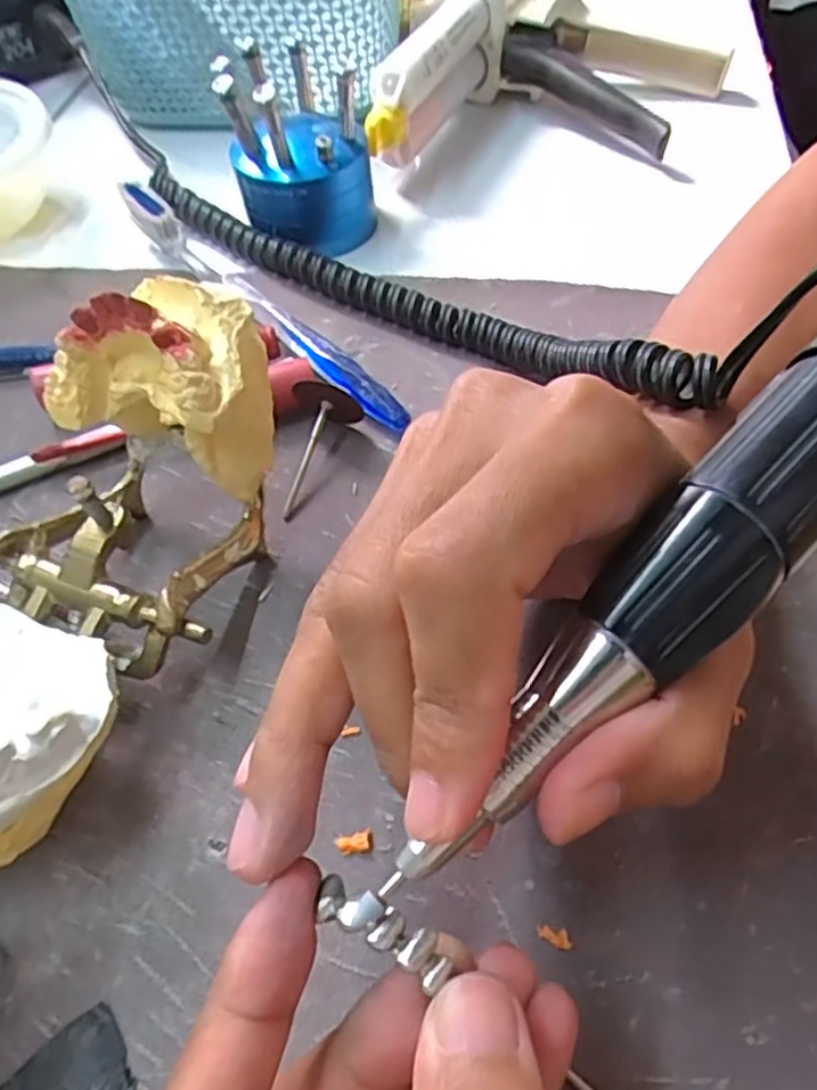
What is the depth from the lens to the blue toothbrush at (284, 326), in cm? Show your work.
Opposite edges: (119, 186), (403, 432)
Physical size across the line of sight: about 14.9 cm
Size in the image = sqrt((403 - 119)^2 + (432 - 186)^2) = 376 px
Focal length: about 760 px
Distance = focal length * physical size / size in the image = 760 * 14.9 / 376 = 30.1 cm
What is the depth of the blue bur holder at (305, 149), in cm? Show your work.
Opposite edges: (292, 39), (329, 257)
Physical size across the line of sight: about 9.4 cm
Size in the image = sqrt((329 - 292)^2 + (257 - 39)^2) = 221 px
Distance = focal length * physical size / size in the image = 760 * 9.4 / 221 = 32.3 cm
